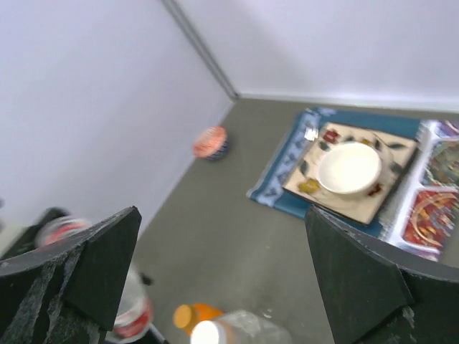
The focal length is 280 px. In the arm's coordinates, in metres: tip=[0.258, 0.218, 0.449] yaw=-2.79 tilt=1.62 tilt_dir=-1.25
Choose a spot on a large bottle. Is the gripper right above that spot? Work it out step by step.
Large bottle: at (238, 326)
Going straight down, the gripper lands: below the picture
Offset right in the picture ≈ -0.119 m
Offset up in the picture ≈ 0.017 m
Picture right, in the arm's axes = (cos(yaw), sin(yaw)) = (cos(-2.79), sin(-2.79)) = (-0.939, -0.344)
Picture up, in the arm's axes = (-sin(yaw), cos(yaw)) = (0.344, -0.939)
Move = offset right × picture right + offset up × picture up = -0.119 × (-0.939, -0.344) + 0.017 × (0.344, -0.939) = (0.118, 0.025) m
Target = tip + move = (0.258, 0.218) + (0.118, 0.025) = (0.376, 0.243) m
Distance to move = √(0.118² + 0.025²) = 0.121 m
Lined up (within 0.02 m)? 0.121 ≥ 0.02, so no
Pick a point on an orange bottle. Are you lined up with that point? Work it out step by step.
Orange bottle: at (188, 315)
Going straight down, the gripper lands: below the picture
Offset right in the picture ≈ -0.250 m
Offset up in the picture ≈ 0.067 m
Picture right, in the arm's axes = (cos(yaw), sin(yaw)) = (cos(-2.79), sin(-2.79)) = (-0.939, -0.344)
Picture up, in the arm's axes = (-sin(yaw), cos(yaw)) = (0.344, -0.939)
Move = offset right × picture right + offset up × picture up = -0.250 × (-0.939, -0.344) + 0.067 × (0.344, -0.939) = (0.258, 0.023) m
Target = tip + move = (0.258, 0.218) + (0.258, 0.023) = (0.516, 0.241) m
Distance to move = √(0.258² + 0.023²) = 0.259 m
Lined up (within 0.02 m)? 0.259 ≥ 0.02, so no
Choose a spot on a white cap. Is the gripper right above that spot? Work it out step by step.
White cap: at (208, 332)
Going straight down, the gripper lands: below the picture
Offset right in the picture ≈ -0.137 m
Offset up in the picture ≈ 0.003 m
Picture right, in the arm's axes = (cos(yaw), sin(yaw)) = (cos(-2.79), sin(-2.79)) = (-0.939, -0.344)
Picture up, in the arm's axes = (-sin(yaw), cos(yaw)) = (0.344, -0.939)
Move = offset right × picture right + offset up × picture up = -0.137 × (-0.939, -0.344) + 0.003 × (0.344, -0.939) = (0.130, 0.044) m
Target = tip + move = (0.258, 0.218) + (0.130, 0.044) = (0.388, 0.262) m
Distance to move = √(0.130² + 0.044²) = 0.137 m
Lined up (within 0.02 m)? 0.137 ≥ 0.02, so no
